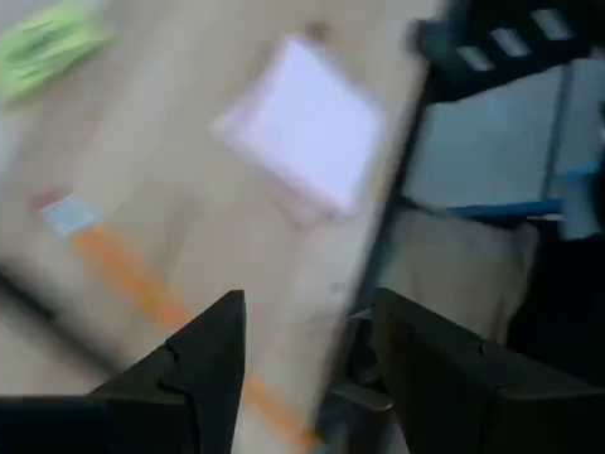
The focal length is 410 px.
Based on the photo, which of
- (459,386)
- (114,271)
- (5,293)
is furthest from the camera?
(114,271)

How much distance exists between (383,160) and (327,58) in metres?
0.067

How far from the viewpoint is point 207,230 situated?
18.2 centimetres

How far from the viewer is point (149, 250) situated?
6.56 inches

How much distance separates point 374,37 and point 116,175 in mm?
179

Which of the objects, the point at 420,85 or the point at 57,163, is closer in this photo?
the point at 57,163

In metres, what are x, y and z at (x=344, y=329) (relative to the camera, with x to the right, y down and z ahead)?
(0.022, 0.056, 0.223)

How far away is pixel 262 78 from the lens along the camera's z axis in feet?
0.674

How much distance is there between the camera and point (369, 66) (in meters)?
0.250

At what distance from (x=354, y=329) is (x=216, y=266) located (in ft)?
0.288

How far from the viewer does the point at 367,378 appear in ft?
0.674

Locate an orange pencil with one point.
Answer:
[130,284]

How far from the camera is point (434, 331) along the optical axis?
7.9cm

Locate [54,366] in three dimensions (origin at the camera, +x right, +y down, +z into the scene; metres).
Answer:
(-0.092, 0.052, 0.143)

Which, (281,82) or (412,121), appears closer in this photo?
(281,82)

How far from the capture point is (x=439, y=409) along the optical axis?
7.3 cm

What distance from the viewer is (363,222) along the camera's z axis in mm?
235

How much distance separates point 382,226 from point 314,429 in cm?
11.6
